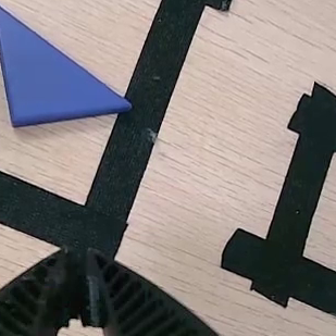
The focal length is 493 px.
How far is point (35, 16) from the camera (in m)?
0.199
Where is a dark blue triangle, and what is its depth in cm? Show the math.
Location: (48, 75)
Opposite edges: (11, 122), (62, 53)
Size in the image = sqrt((62 - 11)^2 + (122 - 53)^2) = 86 px
True size ≈ 3.4 cm
Depth = focal length * true size / size in the image = 493 * 3.4 / 86 = 19.5 cm
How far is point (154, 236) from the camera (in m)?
0.201
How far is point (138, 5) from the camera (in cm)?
20.9
